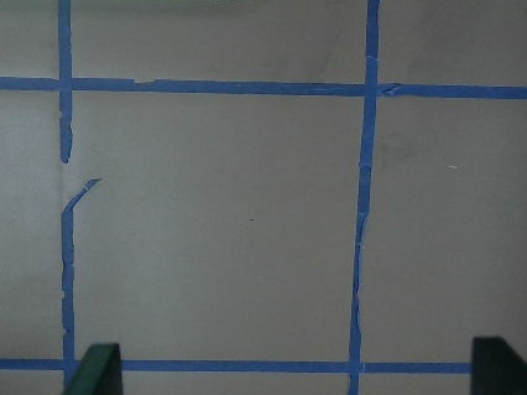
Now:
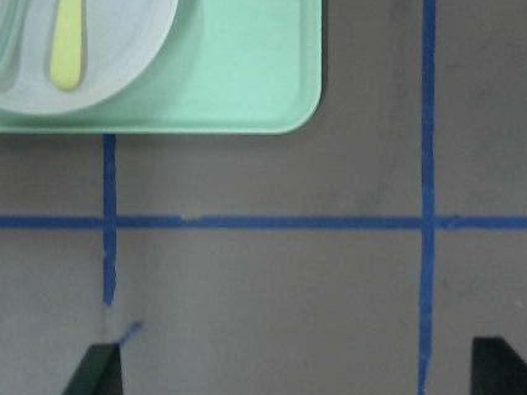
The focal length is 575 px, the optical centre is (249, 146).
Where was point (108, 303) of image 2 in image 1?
[65, 162]
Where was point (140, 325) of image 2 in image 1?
[96, 181]
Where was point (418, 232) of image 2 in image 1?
[361, 99]
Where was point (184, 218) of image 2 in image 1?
[138, 81]
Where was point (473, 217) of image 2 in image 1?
[413, 85]
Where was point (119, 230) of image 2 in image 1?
[75, 92]
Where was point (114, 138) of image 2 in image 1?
[69, 1]
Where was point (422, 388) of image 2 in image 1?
[360, 244]
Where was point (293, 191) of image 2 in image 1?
[243, 57]
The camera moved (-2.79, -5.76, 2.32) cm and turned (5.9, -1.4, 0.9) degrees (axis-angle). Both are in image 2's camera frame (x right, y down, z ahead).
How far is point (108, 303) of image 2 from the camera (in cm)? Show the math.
In image 1: (65, 162)
Lens distortion: small
With the camera's turn undone = (65, 162) rotated by (-5.9, 1.4, -0.9) degrees = (80, 224)
Disparity in y = 224 − 303 = -79 px
Pixels from centre = 224 − 146 = 78 px
Depth = (focal length × move down − pixels from centre × move ahead) / disparity = (575 × (-5.76) − 78 × 2.32) / (-79) = (-3312 − 180.96) / (-79) = -3492.96 / (-79) = 44.2 cm
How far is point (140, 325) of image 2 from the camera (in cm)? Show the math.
In image 1: (96, 181)
Lens distortion: small
With the camera's turn undone = (96, 181) rotated by (-5.9, 1.4, -0.9) degrees = (110, 243)
Disparity in y = 243 − 325 = -82 px
Pixels from centre = 243 − 146 = 97 px
Depth = (focal length × move down − pixels from centre × move ahead) / disparity = (575 × (-5.76) − 97 × 2.32) / (-82) = (-3312 − 225.04) / (-82) = -3537.04 / (-82) = 43.1 cm
